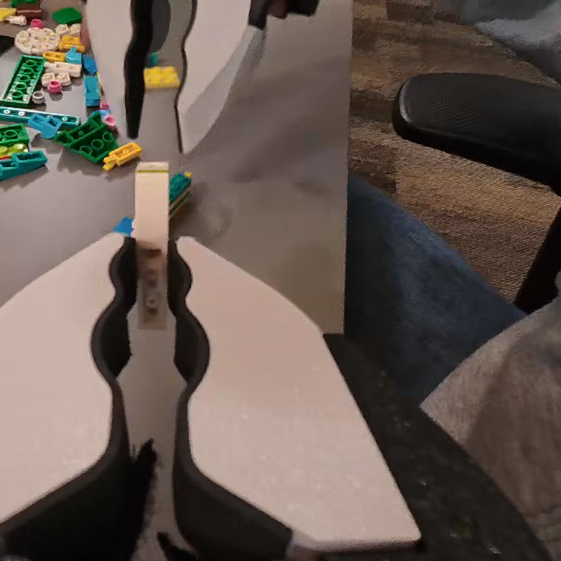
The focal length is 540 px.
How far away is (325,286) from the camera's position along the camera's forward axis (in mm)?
249

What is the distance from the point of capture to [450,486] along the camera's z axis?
7.7 centimetres

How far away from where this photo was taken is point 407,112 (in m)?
0.392

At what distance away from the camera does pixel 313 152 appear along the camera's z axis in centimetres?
30.8

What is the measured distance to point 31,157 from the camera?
0.811 feet

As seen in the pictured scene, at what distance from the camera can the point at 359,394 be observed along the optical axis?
88 mm

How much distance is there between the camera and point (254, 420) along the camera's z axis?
3.14 inches

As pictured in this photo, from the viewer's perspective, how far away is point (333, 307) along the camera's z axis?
242mm
